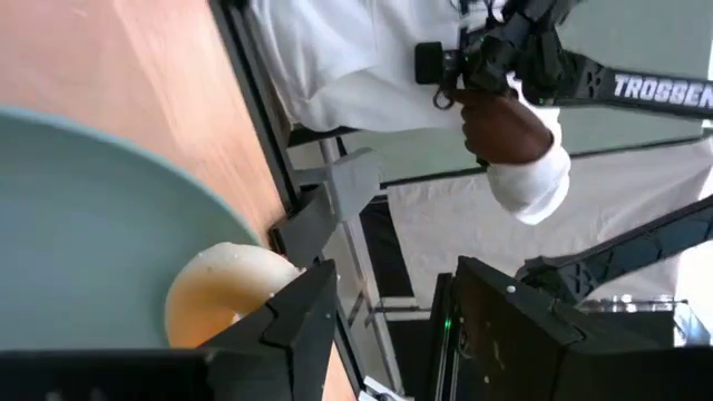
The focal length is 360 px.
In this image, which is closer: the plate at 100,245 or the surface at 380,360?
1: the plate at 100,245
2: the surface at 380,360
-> 1: the plate at 100,245
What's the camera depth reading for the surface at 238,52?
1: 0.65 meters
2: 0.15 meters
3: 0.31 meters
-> 2: 0.15 meters
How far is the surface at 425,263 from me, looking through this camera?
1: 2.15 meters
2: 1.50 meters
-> 1: 2.15 meters
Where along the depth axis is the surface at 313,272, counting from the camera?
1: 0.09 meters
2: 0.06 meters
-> 1: 0.09 meters
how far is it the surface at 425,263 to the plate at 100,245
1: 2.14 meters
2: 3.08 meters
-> 1: 2.14 meters
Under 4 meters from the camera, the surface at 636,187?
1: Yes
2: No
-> 1: Yes
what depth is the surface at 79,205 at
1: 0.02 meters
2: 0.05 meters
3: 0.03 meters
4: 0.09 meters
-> 4: 0.09 meters
